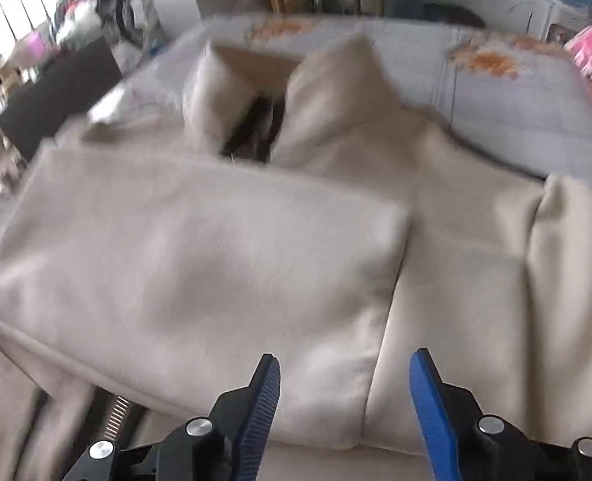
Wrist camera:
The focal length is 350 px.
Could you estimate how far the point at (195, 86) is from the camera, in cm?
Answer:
24.9 cm
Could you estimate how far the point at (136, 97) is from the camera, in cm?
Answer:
36.1 cm
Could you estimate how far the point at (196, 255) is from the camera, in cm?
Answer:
17.9 cm
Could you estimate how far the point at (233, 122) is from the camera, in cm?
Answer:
24.1 cm
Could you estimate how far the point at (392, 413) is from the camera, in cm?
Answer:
11.6 cm
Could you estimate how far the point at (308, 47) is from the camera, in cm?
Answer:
36.4 cm
